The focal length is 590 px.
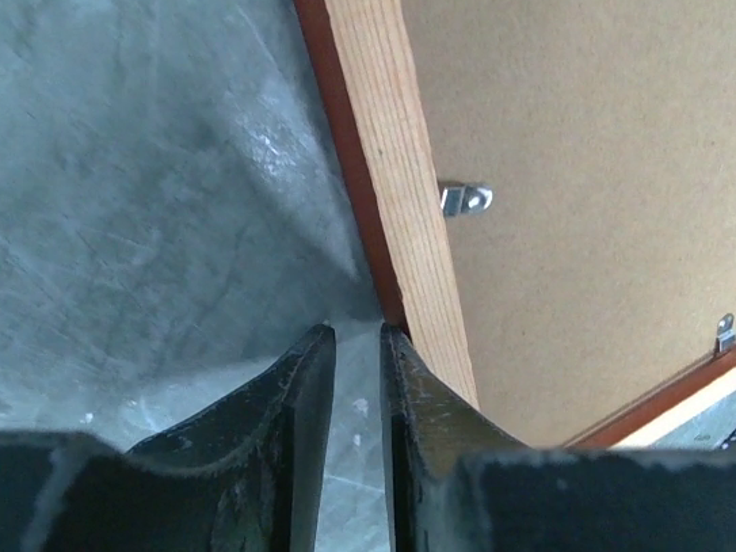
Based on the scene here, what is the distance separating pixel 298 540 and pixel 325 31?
0.304 ft

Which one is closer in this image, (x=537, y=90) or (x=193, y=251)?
(x=193, y=251)

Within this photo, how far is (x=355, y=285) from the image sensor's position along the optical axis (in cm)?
15.0

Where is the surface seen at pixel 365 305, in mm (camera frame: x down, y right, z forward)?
(8, -1, 154)

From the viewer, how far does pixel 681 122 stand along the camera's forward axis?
6.89 inches

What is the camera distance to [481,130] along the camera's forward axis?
5.76 inches

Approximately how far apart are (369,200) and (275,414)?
0.199 ft

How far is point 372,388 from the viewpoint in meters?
0.17

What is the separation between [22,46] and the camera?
9.6 cm

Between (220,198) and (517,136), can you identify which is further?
(517,136)

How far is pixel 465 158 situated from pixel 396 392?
0.07 m

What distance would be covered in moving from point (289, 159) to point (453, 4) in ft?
0.16

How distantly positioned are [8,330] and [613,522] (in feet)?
0.40

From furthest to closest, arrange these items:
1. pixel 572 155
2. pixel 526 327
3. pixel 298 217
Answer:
pixel 526 327 → pixel 572 155 → pixel 298 217

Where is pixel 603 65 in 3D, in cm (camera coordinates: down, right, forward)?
(-5.6, 6.3, 15.3)

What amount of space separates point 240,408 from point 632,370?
0.613ft

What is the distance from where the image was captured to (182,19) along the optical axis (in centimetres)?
10.4

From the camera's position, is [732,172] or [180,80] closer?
[180,80]

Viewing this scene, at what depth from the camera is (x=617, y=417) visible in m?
0.24

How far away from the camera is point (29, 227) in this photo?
0.11m

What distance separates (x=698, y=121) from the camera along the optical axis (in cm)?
17.8

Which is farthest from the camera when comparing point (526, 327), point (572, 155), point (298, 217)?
point (526, 327)

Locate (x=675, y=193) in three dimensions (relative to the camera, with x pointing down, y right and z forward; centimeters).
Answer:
(-2.7, 10.1, 18.9)
